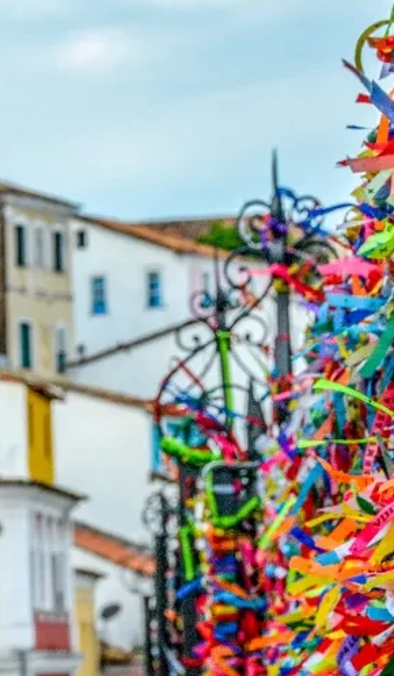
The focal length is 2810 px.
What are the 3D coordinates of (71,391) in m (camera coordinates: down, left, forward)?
(1.24, 2.95, 65.82)

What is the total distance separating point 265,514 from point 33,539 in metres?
35.6

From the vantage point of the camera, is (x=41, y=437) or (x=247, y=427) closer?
(x=247, y=427)

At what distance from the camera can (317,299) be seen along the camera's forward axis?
29.3ft

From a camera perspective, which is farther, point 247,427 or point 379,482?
point 247,427

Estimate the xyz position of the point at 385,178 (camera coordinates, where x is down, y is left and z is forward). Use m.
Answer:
(-0.32, -0.37, 5.59)

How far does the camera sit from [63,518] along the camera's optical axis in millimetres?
49733

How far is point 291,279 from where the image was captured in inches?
404

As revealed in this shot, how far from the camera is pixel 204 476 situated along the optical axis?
12443 millimetres

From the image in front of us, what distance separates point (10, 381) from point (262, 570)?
122 feet

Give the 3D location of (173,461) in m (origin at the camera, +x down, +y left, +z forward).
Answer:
(0.76, 0.15, 17.26)

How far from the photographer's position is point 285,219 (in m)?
11.8

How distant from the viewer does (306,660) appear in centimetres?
705

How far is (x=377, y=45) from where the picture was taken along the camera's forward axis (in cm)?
580

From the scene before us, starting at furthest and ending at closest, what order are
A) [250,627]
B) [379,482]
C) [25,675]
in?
[25,675], [250,627], [379,482]

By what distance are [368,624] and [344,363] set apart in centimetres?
168

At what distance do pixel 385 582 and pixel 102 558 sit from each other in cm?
5486

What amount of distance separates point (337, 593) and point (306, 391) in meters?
2.50

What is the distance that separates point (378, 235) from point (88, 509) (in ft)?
199

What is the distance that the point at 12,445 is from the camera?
4773 centimetres

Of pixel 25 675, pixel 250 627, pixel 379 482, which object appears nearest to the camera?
pixel 379 482

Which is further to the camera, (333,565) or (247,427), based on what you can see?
(247,427)

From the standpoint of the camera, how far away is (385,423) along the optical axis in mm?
6320
